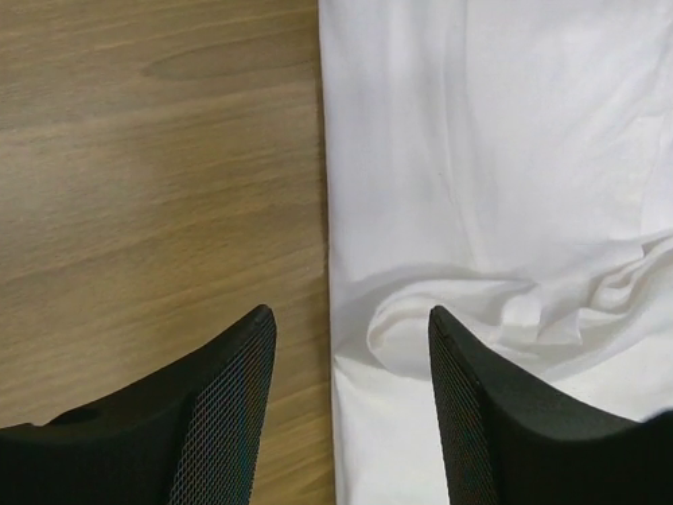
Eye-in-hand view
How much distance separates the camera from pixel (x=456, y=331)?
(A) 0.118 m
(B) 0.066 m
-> A
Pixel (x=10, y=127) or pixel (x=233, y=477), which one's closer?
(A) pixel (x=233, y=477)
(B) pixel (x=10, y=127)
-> A
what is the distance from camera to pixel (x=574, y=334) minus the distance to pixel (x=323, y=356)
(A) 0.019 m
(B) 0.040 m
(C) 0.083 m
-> B
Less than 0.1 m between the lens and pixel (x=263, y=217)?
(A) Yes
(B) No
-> B
